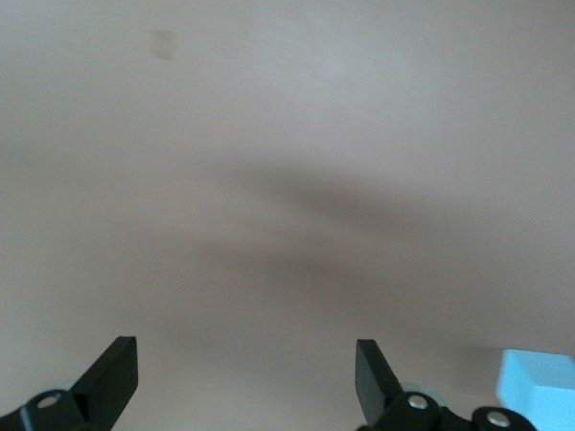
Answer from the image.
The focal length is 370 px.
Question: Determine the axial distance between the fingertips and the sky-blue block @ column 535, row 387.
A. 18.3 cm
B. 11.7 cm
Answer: A.

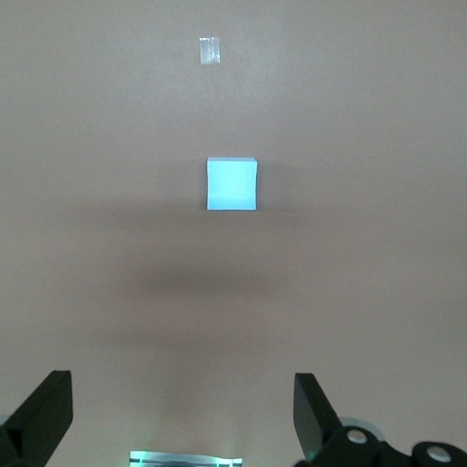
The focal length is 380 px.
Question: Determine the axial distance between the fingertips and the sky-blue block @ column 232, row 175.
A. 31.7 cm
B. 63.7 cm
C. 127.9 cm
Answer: A.

